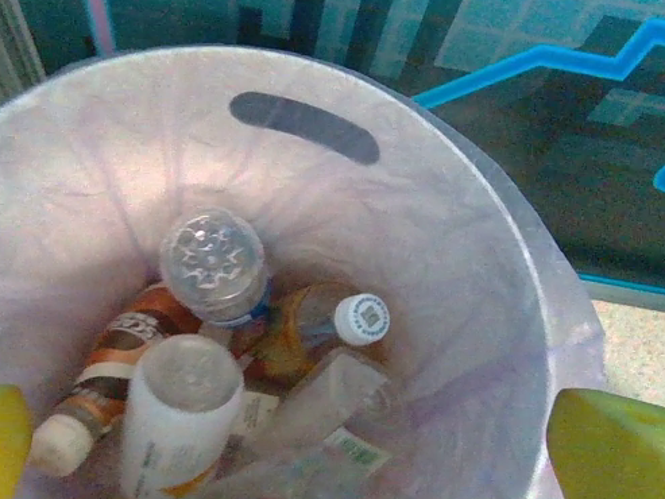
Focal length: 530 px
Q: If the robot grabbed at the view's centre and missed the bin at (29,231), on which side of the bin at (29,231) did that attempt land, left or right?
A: right
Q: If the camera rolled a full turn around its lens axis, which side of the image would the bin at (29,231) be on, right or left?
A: left
